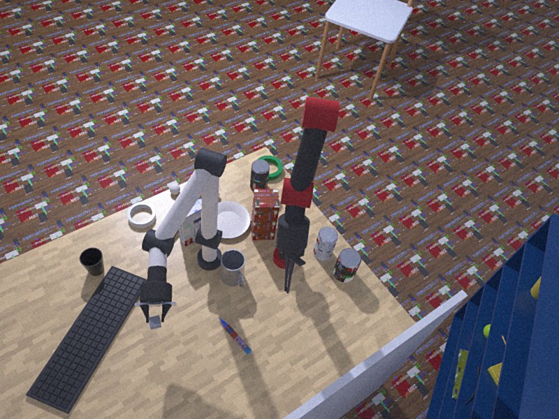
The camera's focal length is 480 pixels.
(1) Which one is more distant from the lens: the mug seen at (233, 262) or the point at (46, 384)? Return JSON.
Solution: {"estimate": "mug seen at (233, 262)"}
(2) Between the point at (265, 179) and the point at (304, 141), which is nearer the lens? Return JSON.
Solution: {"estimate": "point at (304, 141)"}
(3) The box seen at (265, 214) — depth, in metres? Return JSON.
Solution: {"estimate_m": 1.56}
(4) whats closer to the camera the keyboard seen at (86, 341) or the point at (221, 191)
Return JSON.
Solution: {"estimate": "keyboard seen at (86, 341)"}
